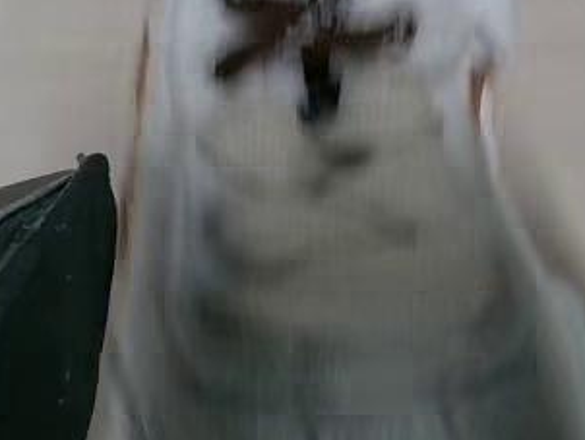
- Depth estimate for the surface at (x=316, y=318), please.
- 4.0 in
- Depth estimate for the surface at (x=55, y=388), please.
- 3.0 in
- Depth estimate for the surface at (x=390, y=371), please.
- 4.0 in
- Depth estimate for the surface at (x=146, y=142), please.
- 4.6 in
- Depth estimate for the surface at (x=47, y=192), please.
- 3.3 in
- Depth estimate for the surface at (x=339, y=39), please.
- 4.4 in
